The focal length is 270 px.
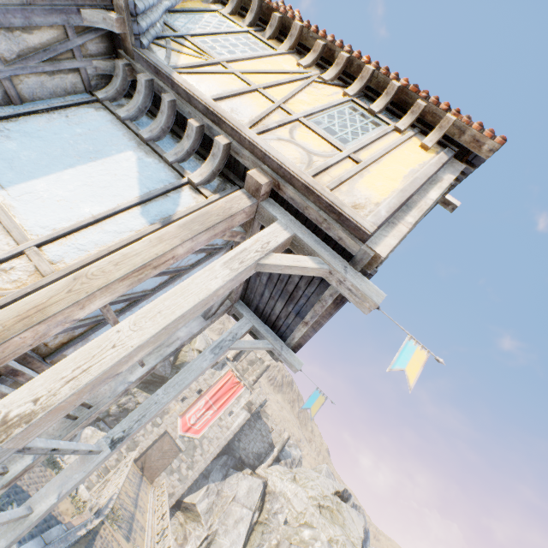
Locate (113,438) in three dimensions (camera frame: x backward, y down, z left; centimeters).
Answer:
(-392, 236, 229)

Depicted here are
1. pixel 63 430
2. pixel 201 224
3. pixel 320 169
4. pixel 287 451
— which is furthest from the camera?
pixel 287 451

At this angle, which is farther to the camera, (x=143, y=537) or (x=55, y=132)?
(x=143, y=537)

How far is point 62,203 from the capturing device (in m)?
2.84

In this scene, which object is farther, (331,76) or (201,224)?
(331,76)

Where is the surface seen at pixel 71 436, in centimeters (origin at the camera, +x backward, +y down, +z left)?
(-397, 235, 293)

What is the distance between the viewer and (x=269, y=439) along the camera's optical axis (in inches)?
1446

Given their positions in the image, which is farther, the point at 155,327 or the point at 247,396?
the point at 247,396

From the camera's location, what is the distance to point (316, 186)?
2.97m

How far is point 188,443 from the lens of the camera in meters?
30.9

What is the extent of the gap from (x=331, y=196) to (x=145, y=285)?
2477 millimetres

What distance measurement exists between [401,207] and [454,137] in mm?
2000

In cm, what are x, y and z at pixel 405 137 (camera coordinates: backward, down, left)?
(-418, -208, -200)

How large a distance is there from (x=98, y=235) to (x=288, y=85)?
3.60 m

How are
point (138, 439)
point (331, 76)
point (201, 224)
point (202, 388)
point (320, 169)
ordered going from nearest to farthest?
point (201, 224), point (320, 169), point (331, 76), point (138, 439), point (202, 388)

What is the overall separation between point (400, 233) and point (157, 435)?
117 feet

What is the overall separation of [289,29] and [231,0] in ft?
4.47

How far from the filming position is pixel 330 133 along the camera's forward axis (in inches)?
149

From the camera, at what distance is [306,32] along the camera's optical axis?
4879 mm

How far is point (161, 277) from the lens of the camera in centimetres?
358

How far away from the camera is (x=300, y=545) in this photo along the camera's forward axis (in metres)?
27.1

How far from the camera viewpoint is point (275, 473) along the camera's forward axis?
112ft

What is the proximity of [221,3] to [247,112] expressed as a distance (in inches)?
159
